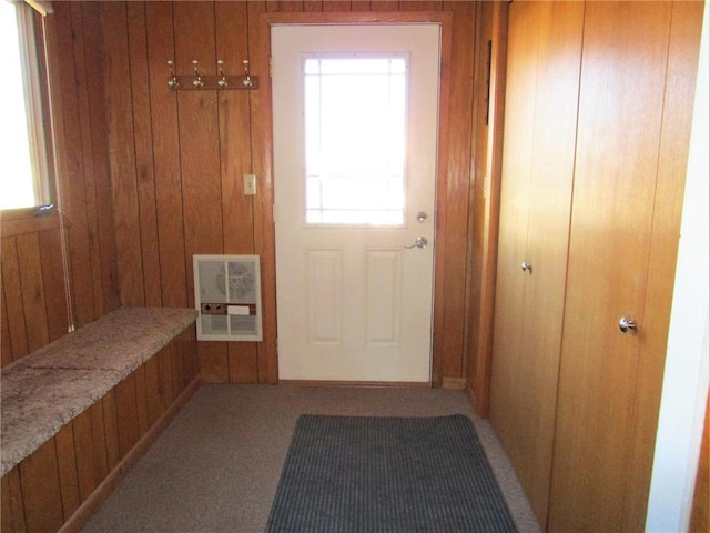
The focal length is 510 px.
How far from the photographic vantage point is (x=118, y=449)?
7.02ft

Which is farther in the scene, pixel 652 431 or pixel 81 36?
pixel 81 36

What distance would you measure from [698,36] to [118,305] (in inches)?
115

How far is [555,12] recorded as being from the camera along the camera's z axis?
69.8 inches

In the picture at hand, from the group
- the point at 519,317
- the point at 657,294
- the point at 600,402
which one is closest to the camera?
the point at 657,294

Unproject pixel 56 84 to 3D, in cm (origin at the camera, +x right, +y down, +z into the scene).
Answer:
(-139, -85, 236)

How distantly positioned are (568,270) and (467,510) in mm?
1010

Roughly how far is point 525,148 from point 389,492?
59.7 inches

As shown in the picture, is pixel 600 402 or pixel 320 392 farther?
pixel 320 392

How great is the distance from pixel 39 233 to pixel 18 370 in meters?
0.59

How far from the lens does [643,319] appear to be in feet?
3.86

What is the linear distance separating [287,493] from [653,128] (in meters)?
1.80

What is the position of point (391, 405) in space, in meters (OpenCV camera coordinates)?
(0.20, 0.78, 2.86)

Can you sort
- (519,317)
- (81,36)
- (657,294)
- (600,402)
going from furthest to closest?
(81,36) → (519,317) → (600,402) → (657,294)

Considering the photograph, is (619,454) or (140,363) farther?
(140,363)

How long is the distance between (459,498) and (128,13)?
2944 millimetres

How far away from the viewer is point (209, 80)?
281 centimetres

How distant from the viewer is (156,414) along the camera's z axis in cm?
251

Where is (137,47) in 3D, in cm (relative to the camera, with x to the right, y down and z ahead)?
(-121, -121, 281)

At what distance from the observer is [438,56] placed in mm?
2783

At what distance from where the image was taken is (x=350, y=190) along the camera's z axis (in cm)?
289

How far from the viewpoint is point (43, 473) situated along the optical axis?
1.66 m

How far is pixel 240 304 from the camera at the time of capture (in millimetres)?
3004
